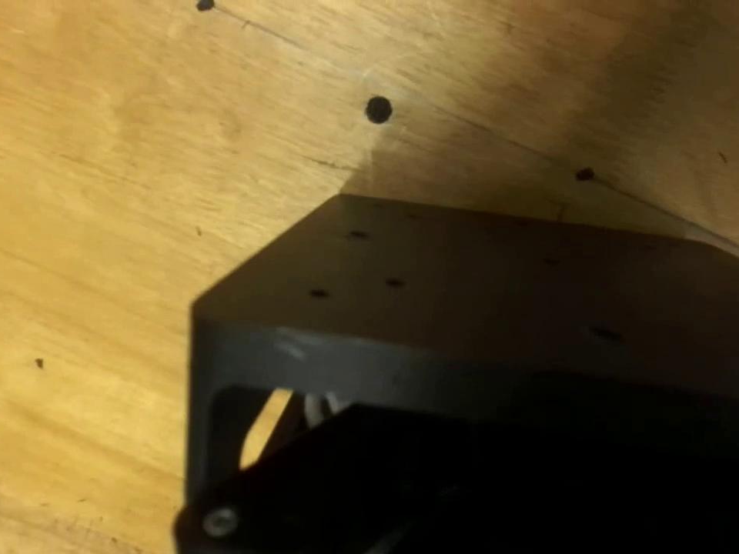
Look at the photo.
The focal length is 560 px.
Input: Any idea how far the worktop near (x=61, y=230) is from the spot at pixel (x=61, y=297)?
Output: ~29 millimeters
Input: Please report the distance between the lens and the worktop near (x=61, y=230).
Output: ~230 millimeters
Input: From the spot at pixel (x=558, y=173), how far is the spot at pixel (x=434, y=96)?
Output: ~52 millimeters
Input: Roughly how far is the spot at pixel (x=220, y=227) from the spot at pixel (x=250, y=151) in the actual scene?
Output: ~32 millimeters
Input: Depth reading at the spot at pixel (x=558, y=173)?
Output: ~202 millimeters
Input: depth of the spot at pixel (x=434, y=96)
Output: ~200 millimeters
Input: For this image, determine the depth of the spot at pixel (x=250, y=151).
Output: ~213 millimeters
